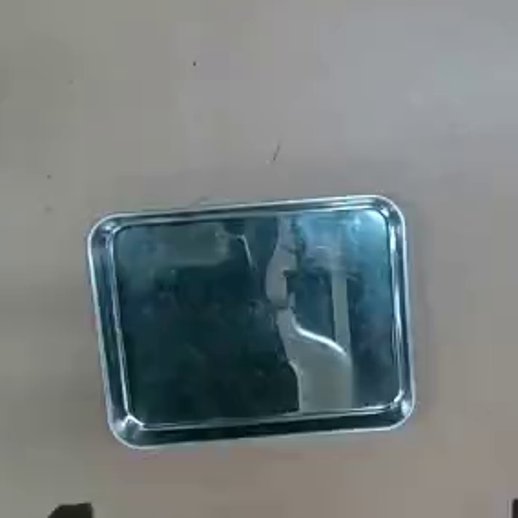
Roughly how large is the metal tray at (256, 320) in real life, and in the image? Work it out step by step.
Real size ≈ 26.8 cm
Edges: (98, 333), (407, 308)
Size in the image = √((407 - 98)² + (333 - 308)²) = 310 px
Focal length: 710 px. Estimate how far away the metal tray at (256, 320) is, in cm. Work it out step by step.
Depth = focal length × real size / size in the image = 710 × 26.8 / 310 = 61.4 cm
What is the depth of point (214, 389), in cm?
61.9
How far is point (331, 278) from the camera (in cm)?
60.7
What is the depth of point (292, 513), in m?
0.64
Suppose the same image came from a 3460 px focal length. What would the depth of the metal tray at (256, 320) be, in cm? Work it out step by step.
Depth = focal length × real size / size in the image = 3460 × 26.8 / 310 = 299.1 cm
